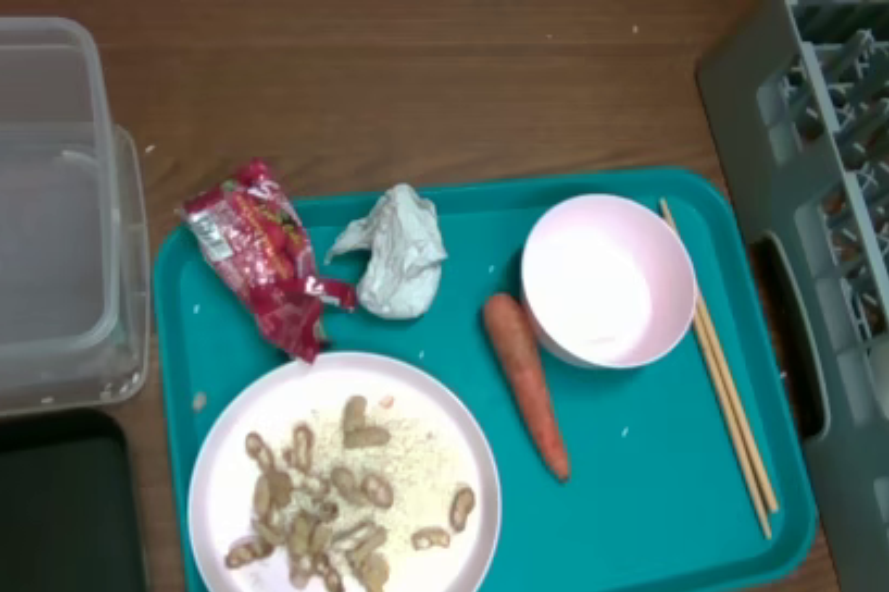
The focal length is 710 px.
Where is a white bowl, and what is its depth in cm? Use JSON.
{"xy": [611, 292], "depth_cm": 49.5}
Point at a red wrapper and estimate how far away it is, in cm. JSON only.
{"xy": [238, 216], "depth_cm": 43.8}
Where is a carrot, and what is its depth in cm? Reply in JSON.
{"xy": [505, 316], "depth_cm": 46.0}
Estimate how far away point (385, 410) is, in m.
0.46
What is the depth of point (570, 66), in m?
0.55
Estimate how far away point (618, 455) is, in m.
0.48
